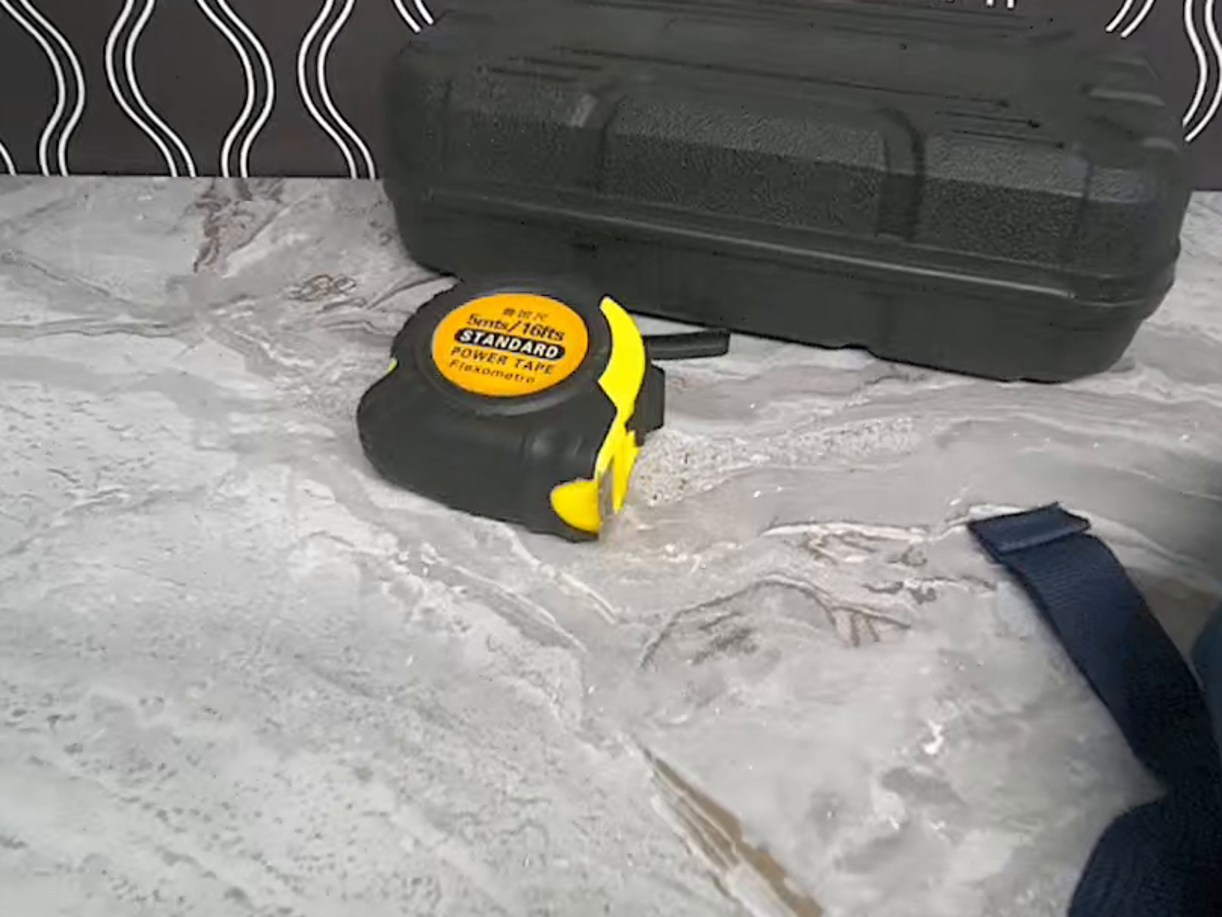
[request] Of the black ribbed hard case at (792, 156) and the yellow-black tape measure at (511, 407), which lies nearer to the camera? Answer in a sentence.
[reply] In the depth comparison of the black ribbed hard case at (792, 156) and the yellow-black tape measure at (511, 407), the closer one is the yellow-black tape measure.
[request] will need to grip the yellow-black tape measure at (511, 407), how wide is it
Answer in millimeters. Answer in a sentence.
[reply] To grasp the yellow-black tape measure at (511, 407), the gripper must open about 71 millimeters.
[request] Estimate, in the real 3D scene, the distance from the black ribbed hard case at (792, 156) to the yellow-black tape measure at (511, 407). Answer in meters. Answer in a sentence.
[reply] The yellow-black tape measure at (511, 407) lies at a distance from the black ribbed hard case at (792, 156) of about 0.116 meters.
